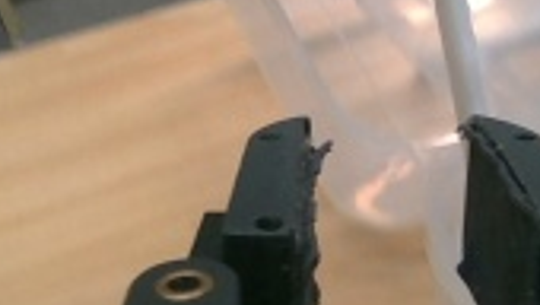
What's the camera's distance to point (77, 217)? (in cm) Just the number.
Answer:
34.5
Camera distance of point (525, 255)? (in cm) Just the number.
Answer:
7.8
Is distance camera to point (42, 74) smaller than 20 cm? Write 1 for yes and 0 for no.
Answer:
0
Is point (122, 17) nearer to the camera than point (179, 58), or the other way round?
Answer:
point (179, 58)
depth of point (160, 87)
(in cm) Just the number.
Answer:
40.8
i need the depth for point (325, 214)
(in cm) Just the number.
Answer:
33.5
